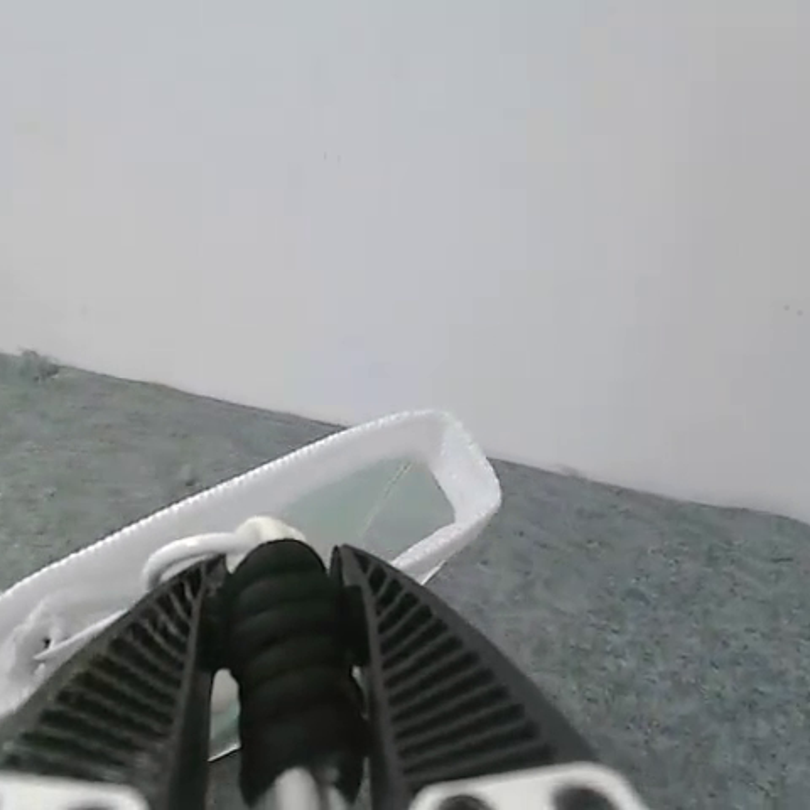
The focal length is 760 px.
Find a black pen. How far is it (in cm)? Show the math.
Location: (287, 674)
Endpoints: (232, 676), (354, 668)
Span in pixels = sqrt((354 - 232)^2 + (676 - 668)^2) = 122 px
Actual span: about 1.7 cm
Depth = focal length * actual span / span in pixels = 760 * 1.7 / 122 = 10.6 cm
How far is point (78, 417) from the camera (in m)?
0.540
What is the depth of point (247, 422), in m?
0.533
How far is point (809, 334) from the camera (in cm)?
41.6
